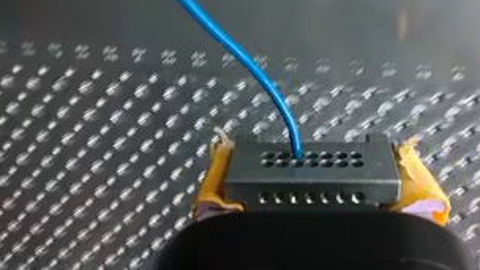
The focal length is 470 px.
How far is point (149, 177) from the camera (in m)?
0.336
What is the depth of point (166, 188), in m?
0.338
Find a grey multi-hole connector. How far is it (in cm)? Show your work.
Pixel: (345, 177)
Endpoints: (228, 172), (397, 172)
Span in pixels = 397 - 228 = 169 px
Physical span ~ 4.4 cm
Depth = focal length * physical span / span in pixels = 470 * 4.4 / 169 = 12.2 cm
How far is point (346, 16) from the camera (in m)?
0.277
